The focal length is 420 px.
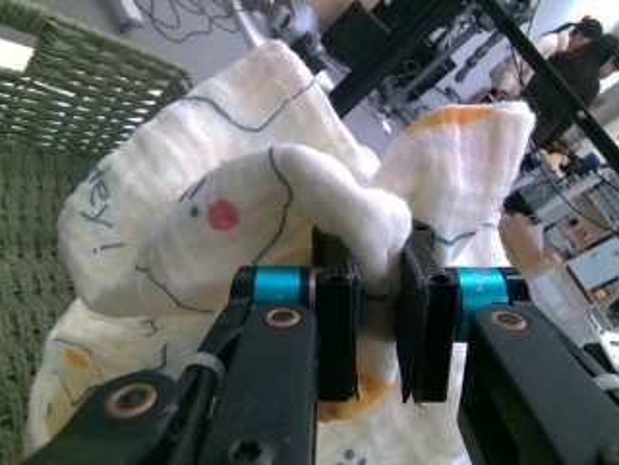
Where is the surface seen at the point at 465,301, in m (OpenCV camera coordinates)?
(0.030, 0.013, 0.078)

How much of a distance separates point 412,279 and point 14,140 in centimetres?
33.1

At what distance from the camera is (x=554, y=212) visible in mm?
3587

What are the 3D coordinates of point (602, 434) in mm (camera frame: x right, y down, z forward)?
(34, 23, 47)

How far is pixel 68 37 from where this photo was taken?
0.879 feet

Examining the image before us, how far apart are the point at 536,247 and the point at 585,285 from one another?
2.476 metres

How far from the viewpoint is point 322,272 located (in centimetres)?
8.3

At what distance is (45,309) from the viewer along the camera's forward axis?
0.264 meters

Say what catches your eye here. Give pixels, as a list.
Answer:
- cloth (238, 194)

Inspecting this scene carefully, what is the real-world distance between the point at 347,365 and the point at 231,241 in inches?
1.97

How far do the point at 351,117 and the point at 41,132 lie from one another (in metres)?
2.646

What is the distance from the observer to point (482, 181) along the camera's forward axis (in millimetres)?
110

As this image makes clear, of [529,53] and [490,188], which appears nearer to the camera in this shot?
[490,188]

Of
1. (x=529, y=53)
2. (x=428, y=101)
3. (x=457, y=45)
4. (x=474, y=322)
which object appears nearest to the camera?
(x=474, y=322)

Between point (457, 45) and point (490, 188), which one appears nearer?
point (490, 188)

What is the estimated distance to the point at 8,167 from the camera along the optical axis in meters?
0.299

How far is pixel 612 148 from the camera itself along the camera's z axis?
41.76 inches

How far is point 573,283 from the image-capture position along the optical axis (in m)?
4.780
